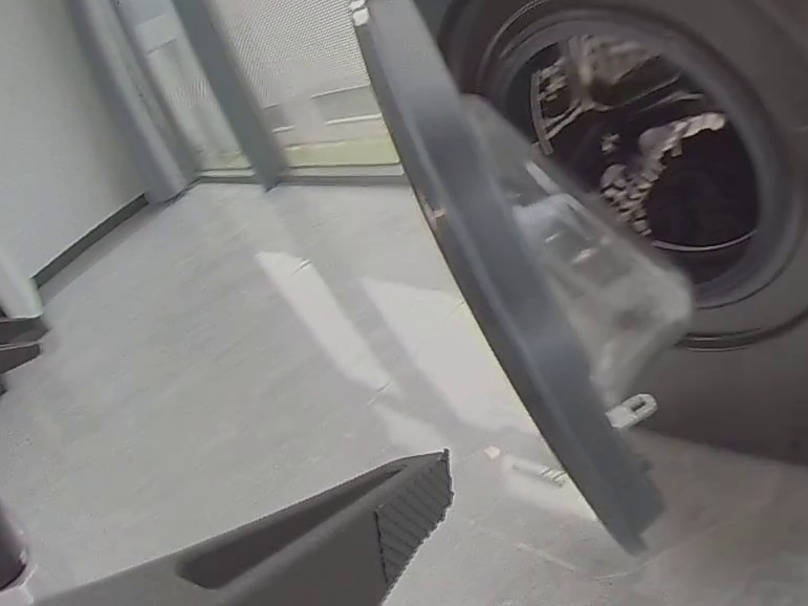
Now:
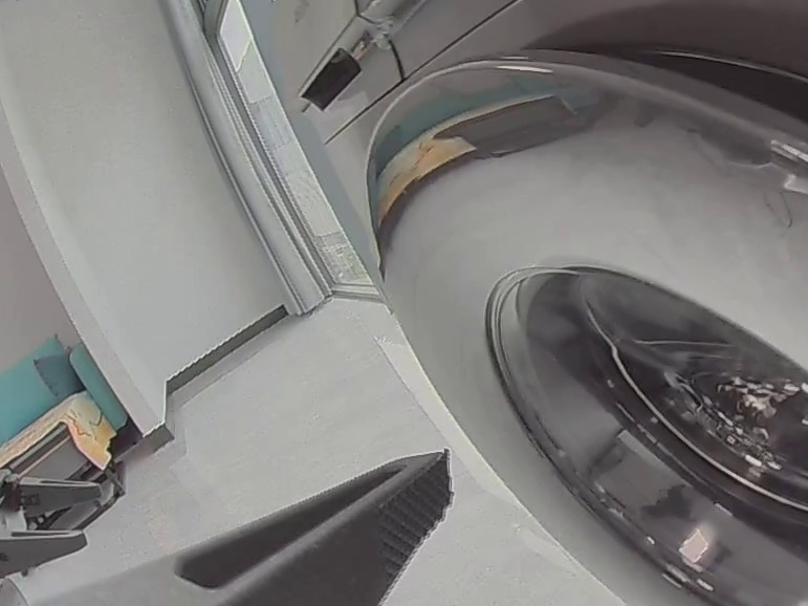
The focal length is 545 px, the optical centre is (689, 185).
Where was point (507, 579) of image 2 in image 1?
[416, 383]
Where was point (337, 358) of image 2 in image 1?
[213, 236]
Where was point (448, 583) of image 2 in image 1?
[361, 396]
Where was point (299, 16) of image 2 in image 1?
out of view
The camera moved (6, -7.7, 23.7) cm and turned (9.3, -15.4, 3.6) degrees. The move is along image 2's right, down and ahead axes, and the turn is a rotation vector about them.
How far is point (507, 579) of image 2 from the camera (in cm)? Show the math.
In image 1: (416, 383)
Lens distortion: too large to triangulate
Depth by eye ~ 75.4 cm
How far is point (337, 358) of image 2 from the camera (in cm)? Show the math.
In image 1: (213, 236)
Lens distortion: too large to triangulate
Depth by eye ~ 208.2 cm
